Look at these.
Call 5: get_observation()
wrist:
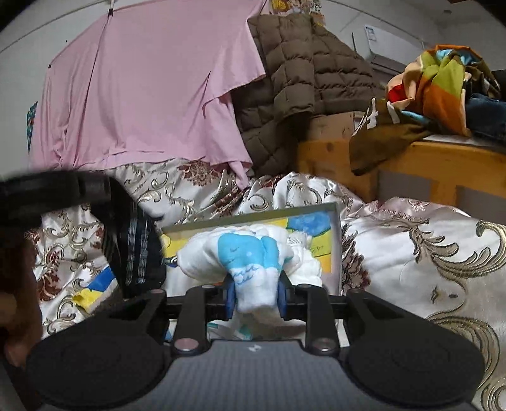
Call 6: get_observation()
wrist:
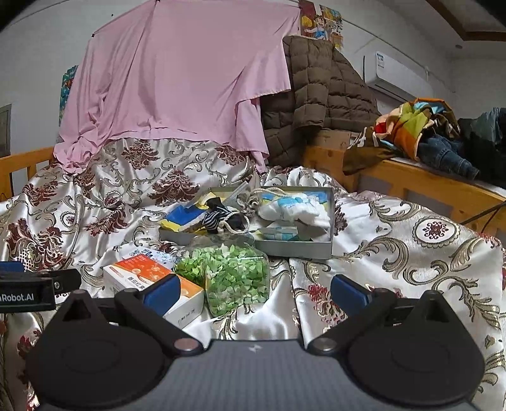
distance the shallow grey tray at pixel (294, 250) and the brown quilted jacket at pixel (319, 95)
approx. 66.9 cm
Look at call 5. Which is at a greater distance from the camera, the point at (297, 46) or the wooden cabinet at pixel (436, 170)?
the point at (297, 46)
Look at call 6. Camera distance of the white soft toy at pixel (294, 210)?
approx. 36.1 cm
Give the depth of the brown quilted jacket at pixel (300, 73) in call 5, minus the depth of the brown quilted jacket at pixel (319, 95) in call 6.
-22.7 cm
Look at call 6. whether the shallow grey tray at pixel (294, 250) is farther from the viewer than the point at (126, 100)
no
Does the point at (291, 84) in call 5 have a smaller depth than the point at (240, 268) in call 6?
no
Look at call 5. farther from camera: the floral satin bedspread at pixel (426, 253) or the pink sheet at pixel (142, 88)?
the pink sheet
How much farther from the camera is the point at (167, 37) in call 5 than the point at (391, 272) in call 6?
49.8 cm
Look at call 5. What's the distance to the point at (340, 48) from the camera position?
approx. 67.3 cm
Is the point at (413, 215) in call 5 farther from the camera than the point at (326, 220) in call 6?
no
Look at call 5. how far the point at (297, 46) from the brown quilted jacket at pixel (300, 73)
approx. 11.7 cm
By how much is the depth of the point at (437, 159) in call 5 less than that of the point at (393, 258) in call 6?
8.2 cm
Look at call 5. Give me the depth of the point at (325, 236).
approx. 30.8 cm
